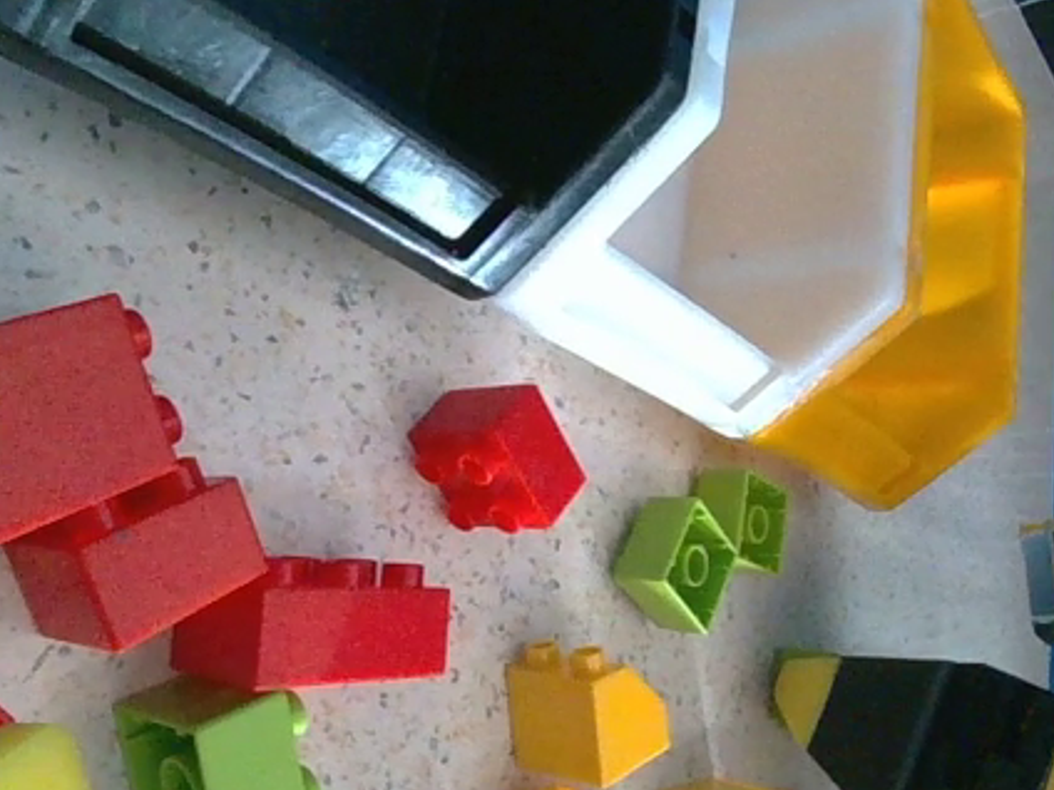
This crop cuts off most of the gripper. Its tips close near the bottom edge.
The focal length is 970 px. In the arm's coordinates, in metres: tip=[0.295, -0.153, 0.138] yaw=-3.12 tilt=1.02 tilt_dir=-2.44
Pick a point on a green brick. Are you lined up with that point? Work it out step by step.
Green brick: at (219, 786)
Going straight down, the gripper lands at: (16, 654)
Offset right in the picture ~ 0.023 m
Offset up in the picture ~ -0.022 m
Picture right, in the arm's axes = (cos(yaw), sin(yaw)) = (cos(-3.12), sin(-3.12)) = (-1.000, -0.022)
Picture up, in the arm's axes = (-sin(yaw), cos(yaw)) = (0.022, -1.000)
Move = offset right * picture right + offset up * picture up = 0.023 * (-1.000, -0.022) + (-0.022) * (0.022, -1.000) = (-0.023, 0.021) m
New position = tip + move = (0.295, -0.153) + (-0.023, 0.021) = (0.272, -0.132) m
Distance to move = sqrt((-0.023)**2 + 0.021**2) = 0.031 m
Lined up (within 0.02 m)? 0.031 >= 0.02, so no
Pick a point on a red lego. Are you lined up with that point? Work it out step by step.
Red lego: at (490, 448)
Going straight down, the gripper lands at: (16, 654)
Offset right in the picture ~ 0.093 m
Offset up in the picture ~ 0.041 m
Picture right, in the arm's axes = (cos(yaw), sin(yaw)) = (cos(-3.12), sin(-3.12)) = (-1.000, -0.022)
Picture up, in the arm's axes = (-sin(yaw), cos(yaw)) = (0.022, -1.000)
Move = offset right * picture right + offset up * picture up = 0.093 * (-1.000, -0.022) + 0.041 * (0.022, -1.000) = (-0.092, -0.043) m
New position = tip + move = (0.295, -0.153) + (-0.092, -0.043) = (0.203, -0.196) m
Distance to move = sqrt((-0.092)**2 + (-0.043)**2) = 0.102 m
Lined up (within 0.02 m)? 0.102 >= 0.02, so no
